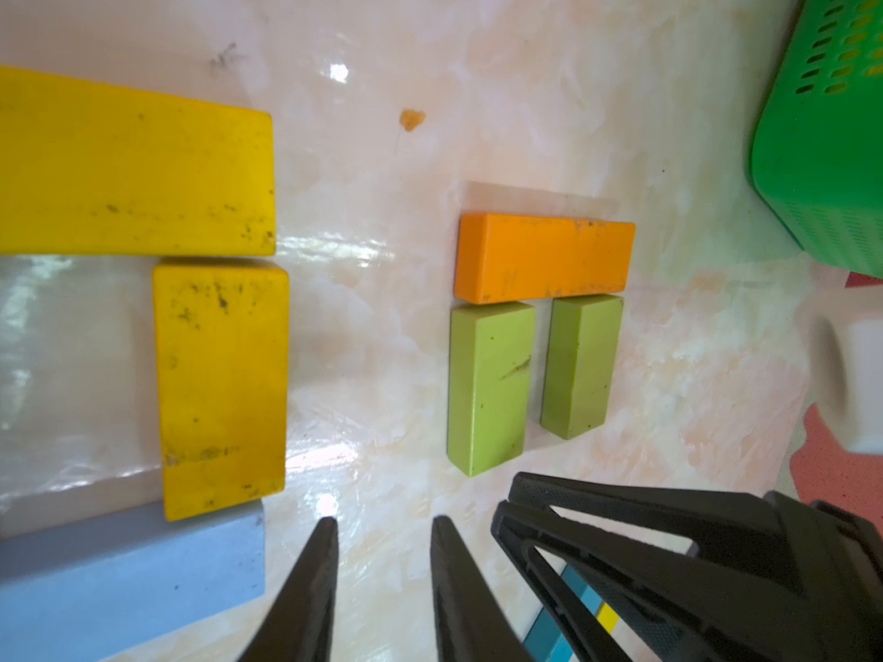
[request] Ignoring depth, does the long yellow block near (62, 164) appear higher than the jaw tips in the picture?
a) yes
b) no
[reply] a
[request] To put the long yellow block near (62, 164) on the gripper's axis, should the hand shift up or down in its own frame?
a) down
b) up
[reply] b
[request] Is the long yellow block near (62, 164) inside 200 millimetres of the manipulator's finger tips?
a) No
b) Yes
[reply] b
